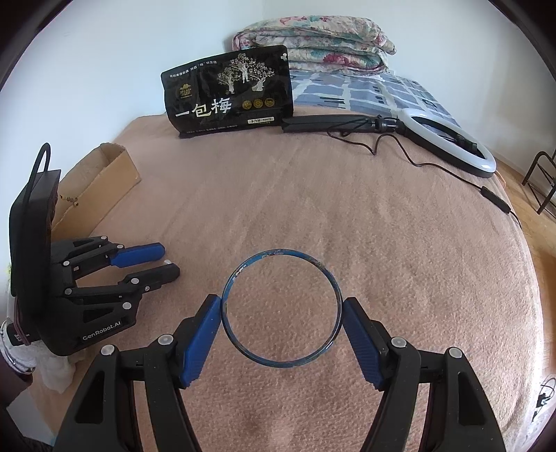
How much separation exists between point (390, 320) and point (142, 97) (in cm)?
82.2

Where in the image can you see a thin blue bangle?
(278,251)

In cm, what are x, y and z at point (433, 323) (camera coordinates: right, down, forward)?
(12.9, 6.8, 13.5)

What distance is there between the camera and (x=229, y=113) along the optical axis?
12.67 inches

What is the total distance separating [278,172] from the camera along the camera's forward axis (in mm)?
259

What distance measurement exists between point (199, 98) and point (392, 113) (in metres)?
0.45

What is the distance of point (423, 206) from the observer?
0.693ft

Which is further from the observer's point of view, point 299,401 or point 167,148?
point 167,148

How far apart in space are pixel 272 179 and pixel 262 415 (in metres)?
0.24

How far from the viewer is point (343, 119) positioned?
11.92 inches

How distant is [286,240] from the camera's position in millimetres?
197

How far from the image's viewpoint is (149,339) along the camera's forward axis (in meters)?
0.15

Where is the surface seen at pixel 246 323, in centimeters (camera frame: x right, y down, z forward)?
(-2.5, 6.3, 15.4)

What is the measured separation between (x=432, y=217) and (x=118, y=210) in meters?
0.42

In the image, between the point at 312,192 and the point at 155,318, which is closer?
the point at 155,318

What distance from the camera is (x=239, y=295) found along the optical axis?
0.17 meters

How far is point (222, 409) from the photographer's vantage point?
11.5cm

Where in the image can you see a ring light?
(452,139)

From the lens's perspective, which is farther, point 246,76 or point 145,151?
point 145,151
